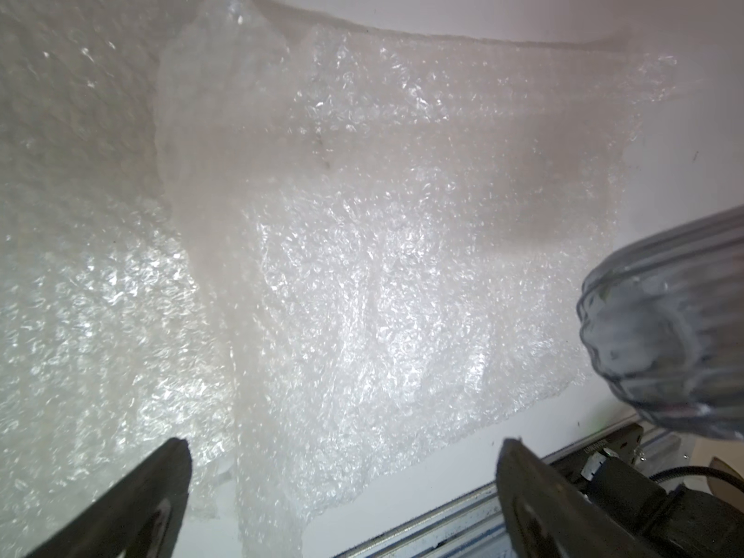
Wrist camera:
My fingers need to get to the bubble wrap @ (393, 177). Left or right, up or down, forward or back, by how much each?
Answer: right: 3.4 centimeters, up: 4.9 centimeters, forward: 15.5 centimeters
